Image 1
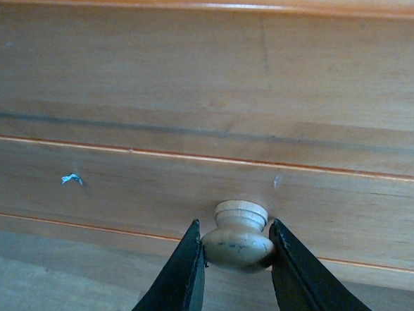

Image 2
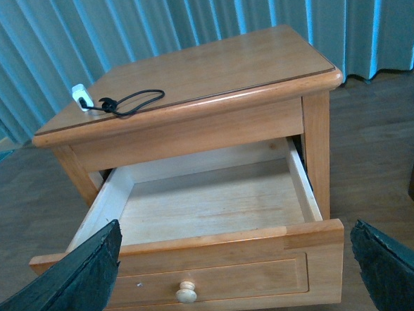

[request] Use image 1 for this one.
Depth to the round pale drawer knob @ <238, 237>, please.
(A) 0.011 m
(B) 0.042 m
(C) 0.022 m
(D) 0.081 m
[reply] (D) 0.081 m
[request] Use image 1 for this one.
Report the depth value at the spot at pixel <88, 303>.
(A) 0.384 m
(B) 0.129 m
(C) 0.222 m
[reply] (A) 0.384 m
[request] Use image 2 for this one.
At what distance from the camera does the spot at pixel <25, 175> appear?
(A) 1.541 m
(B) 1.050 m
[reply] (A) 1.541 m
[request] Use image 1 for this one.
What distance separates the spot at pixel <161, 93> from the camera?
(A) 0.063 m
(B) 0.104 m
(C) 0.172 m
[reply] (A) 0.063 m
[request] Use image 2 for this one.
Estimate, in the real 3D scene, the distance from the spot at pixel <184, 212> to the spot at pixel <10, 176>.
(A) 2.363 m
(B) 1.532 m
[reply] (B) 1.532 m
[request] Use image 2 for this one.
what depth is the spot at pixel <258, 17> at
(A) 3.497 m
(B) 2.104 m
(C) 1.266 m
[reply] (C) 1.266 m
